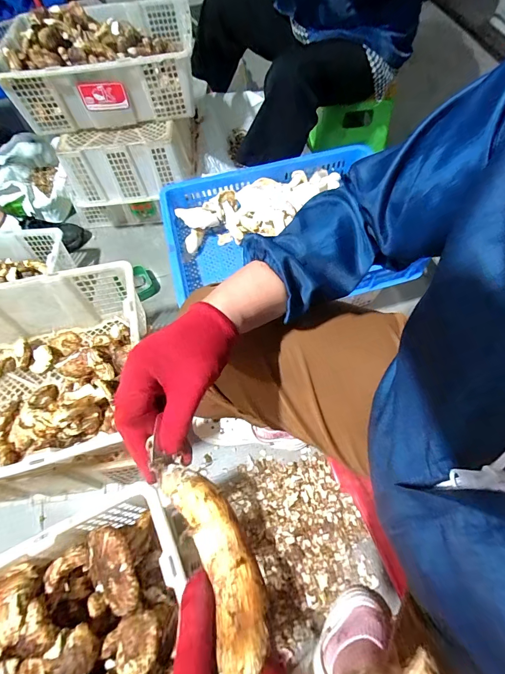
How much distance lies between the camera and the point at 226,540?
0.258 meters

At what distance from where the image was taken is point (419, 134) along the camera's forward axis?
264 mm

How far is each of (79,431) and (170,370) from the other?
0.450m

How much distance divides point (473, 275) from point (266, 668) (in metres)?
0.238

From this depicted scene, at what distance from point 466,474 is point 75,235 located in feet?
4.134

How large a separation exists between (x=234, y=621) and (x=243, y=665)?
0.022 m

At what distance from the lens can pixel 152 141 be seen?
0.872 metres

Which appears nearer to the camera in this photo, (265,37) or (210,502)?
(210,502)

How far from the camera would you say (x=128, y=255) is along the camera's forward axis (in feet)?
3.660

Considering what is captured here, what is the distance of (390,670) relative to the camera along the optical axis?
0.254 meters

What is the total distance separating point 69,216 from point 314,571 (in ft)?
3.994

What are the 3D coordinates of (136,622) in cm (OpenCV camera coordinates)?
(-15.3, 37.1, 51.1)

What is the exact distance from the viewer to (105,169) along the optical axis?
0.904 meters

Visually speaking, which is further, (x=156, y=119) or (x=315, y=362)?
(x=156, y=119)

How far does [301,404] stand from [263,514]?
475 mm

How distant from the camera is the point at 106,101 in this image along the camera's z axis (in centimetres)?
83.2

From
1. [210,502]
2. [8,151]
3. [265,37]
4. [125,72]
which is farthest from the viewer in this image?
[8,151]

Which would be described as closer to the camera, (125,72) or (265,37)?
(125,72)

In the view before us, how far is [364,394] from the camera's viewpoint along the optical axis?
16.82 inches

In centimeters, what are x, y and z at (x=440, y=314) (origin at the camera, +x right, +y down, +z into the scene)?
(10.6, -1.4, 19.3)

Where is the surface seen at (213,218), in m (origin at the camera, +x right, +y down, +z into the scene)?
(-0.100, -0.314, 0.874)

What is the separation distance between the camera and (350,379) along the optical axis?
0.431 m

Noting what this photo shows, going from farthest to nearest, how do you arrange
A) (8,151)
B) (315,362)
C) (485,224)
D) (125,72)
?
(8,151) > (125,72) > (315,362) > (485,224)
